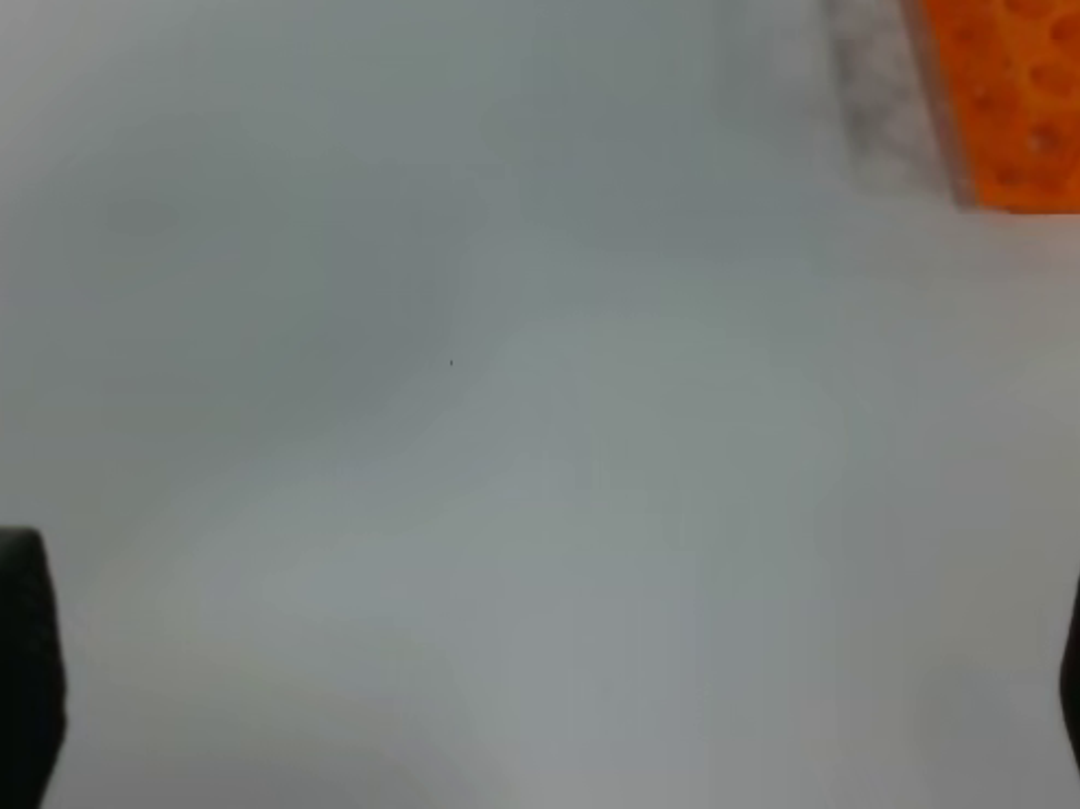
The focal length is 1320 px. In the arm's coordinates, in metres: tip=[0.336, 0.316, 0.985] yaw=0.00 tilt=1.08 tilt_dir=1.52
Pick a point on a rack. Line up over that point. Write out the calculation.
Rack: at (1076, 44)
Spot straight below the gripper: below the image
Gap right in the image ~ 0.178 m
Gap up in the image ~ 0.256 m
Image right, in the arm's axes = (cos(yaw), sin(yaw)) = (cos(0.00), sin(0.00)) = (1.000, 0.000)
Image up, in the arm's axes = (-sin(yaw), cos(yaw)) = (0.000, 1.000)
Move = gap right * image right + gap up * image up = 0.178 * (1.000, 0.000) + 0.256 * (0.000, 1.000) = (0.178, 0.256) m
New position = tip + move = (0.336, 0.316) + (0.178, 0.256) = (0.514, 0.572) m
Length of the move = sqrt(0.178**2 + 0.256**2) = 0.312 m
Lined up before moving (within 0.02 m)? 0.312 >= 0.02, so no
